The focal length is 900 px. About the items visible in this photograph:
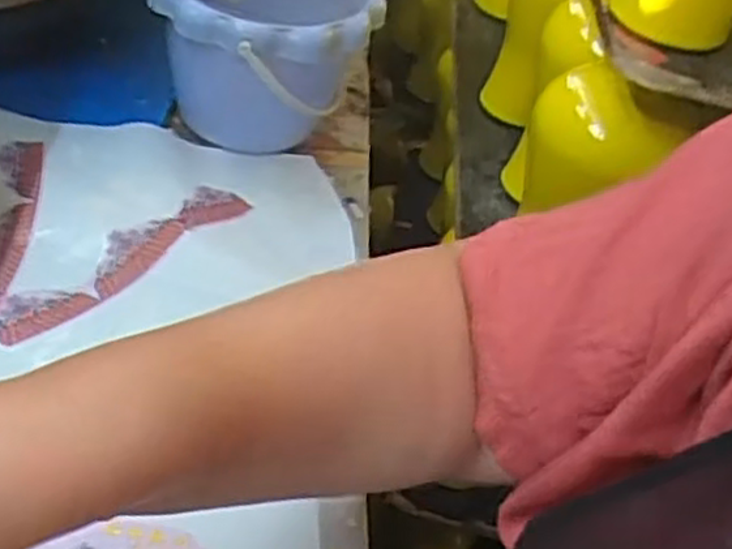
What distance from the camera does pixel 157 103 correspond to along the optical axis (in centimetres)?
69.0

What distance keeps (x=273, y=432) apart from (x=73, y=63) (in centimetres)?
50.5

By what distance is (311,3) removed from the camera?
0.68 m

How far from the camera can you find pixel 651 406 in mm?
282

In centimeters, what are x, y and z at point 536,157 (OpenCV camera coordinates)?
(11.0, -7.8, 63.8)

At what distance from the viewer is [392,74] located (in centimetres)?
150.0

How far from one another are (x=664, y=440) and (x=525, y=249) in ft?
0.27

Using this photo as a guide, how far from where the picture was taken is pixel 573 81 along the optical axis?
0.64 metres

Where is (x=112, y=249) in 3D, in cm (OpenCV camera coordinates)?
(-15.8, -1.6, 54.7)

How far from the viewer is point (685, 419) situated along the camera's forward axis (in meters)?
0.28

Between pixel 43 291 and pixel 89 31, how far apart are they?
28.1 centimetres

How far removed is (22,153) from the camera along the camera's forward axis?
0.60 metres

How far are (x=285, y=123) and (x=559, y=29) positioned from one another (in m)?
0.23

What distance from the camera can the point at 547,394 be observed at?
320mm

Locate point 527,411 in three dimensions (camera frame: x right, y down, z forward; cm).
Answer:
(5.5, 4.8, 32.9)

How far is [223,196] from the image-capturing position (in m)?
0.62

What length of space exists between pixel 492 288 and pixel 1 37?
0.47 meters
